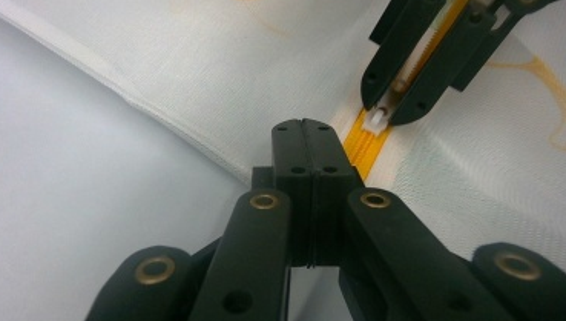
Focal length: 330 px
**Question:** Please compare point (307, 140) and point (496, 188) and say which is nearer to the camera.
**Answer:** Should be point (307, 140).

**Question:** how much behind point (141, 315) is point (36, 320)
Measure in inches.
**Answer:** Approximately 2 in.

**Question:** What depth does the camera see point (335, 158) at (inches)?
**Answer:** About 3 in.

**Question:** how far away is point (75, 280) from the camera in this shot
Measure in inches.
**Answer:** 4 in, roughly.

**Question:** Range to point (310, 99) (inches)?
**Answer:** It's roughly 5 in from the lens.

